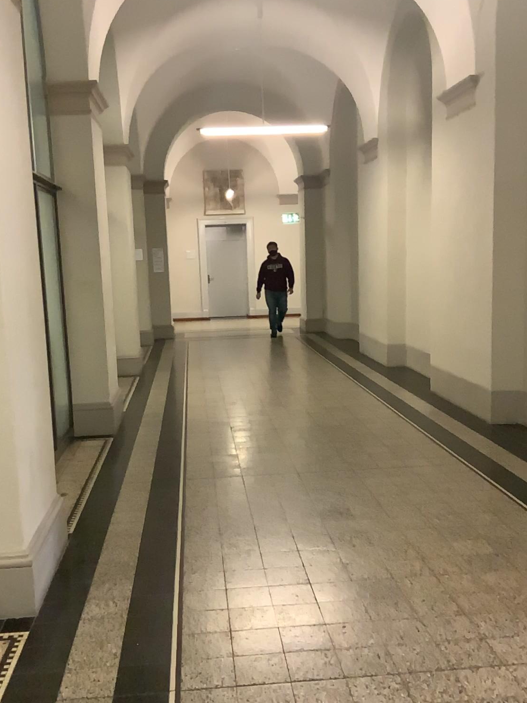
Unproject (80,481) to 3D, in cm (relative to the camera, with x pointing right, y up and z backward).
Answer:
(-112, -80, -462)

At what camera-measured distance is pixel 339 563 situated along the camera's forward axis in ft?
12.3

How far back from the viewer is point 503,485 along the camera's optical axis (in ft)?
15.8

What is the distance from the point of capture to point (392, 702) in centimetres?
259

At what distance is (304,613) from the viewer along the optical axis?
3245mm

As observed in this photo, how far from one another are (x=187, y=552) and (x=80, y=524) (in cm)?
80

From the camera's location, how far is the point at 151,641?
3.02m

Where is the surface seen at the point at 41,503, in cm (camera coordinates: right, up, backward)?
(-109, -75, -370)

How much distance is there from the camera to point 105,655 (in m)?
2.93

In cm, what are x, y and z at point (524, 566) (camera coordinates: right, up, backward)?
(125, -104, -363)

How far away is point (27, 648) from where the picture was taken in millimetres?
3006

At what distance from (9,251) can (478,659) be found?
249 centimetres

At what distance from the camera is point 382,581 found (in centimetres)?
354

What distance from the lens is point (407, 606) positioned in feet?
10.7
